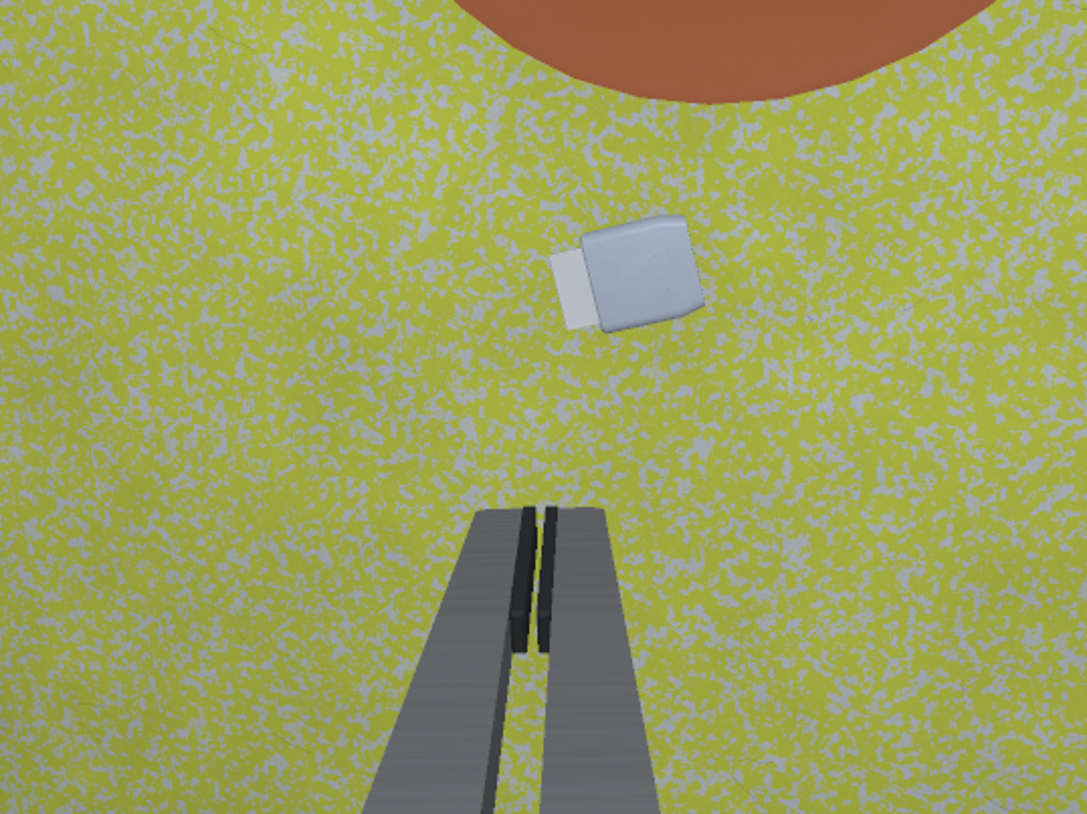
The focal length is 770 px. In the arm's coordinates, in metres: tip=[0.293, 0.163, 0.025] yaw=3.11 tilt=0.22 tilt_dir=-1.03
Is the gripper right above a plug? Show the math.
Plug: pixel (629, 275)
Where the gripper would land: (622, 335)
Offset right in the image ≈ 0.003 m
Offset up in the image ≈ 0.017 m
Image right, in the arm's axes = (cos(yaw), sin(yaw)) = (cos(3.11), sin(3.11)) = (-1.000, 0.032)
Image up, in the arm's axes = (-sin(yaw), cos(yaw)) = (-0.032, -1.000)
Move = offset right × image right + offset up × image up = 0.003 × (-1.000, 0.032) + 0.017 × (-0.032, -1.000) = (-0.004, -0.017) m
New position = tip + move = (0.293, 0.163) + (-0.004, -0.017) = (0.289, 0.146) m
Distance to move = √((-0.004)² + (-0.017)²) = 0.017 m
Lined up (within 0.02 m)? 0.017 < 0.02, so yes
